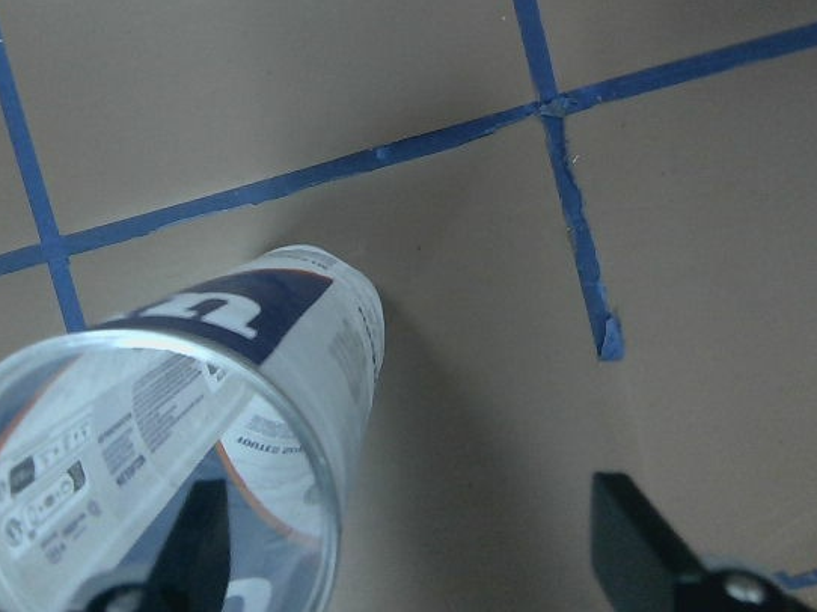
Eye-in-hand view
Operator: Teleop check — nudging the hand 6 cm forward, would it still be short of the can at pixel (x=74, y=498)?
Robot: No.
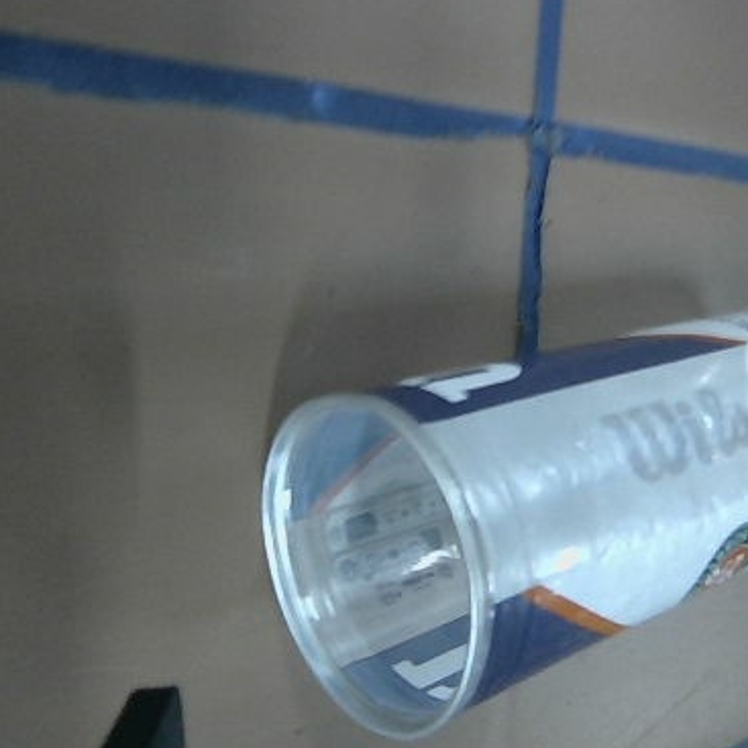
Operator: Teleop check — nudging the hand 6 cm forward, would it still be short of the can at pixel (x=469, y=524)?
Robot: No.
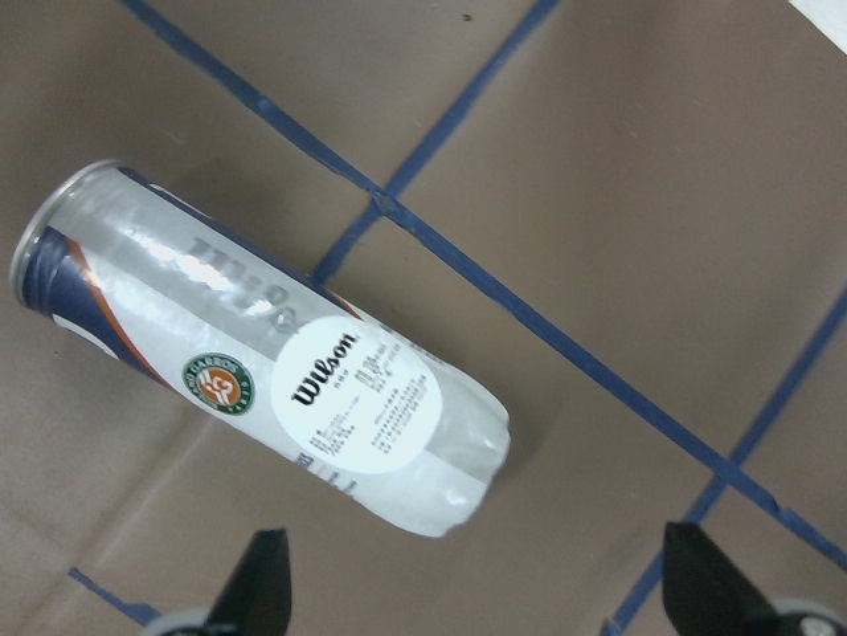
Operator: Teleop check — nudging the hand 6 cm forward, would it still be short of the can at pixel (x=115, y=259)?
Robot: Yes.
